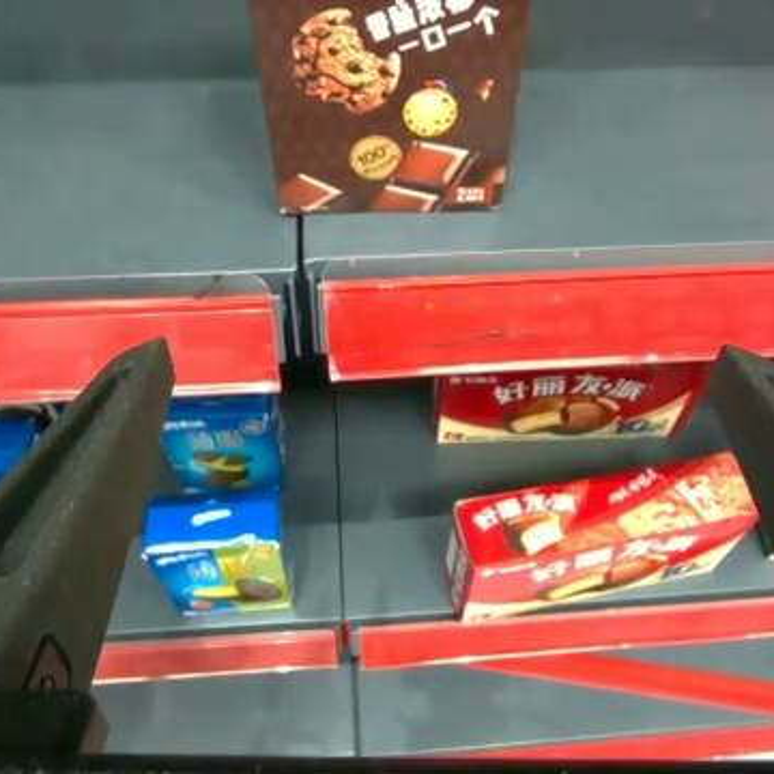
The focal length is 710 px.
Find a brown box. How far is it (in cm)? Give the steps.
Position in the image: (388, 72)
Edge pixels: (267, 106), (514, 106)
Apparent size = 514 - 267 = 247 px
True size: about 9.5 cm
Depth = focal length * true size / apparent size = 710 * 9.5 / 247 = 27.3 cm
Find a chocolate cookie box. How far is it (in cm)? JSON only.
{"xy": [555, 545], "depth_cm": 55.7}
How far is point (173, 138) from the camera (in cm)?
32.8
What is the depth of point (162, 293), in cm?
27.9
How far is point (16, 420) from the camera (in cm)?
56.6
